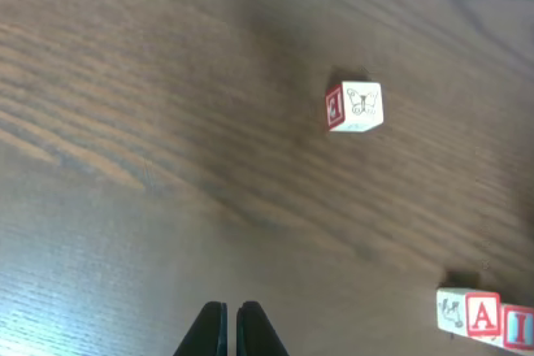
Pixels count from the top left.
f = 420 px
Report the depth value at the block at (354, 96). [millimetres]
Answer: 300mm.
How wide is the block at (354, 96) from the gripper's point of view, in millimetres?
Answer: 40mm.
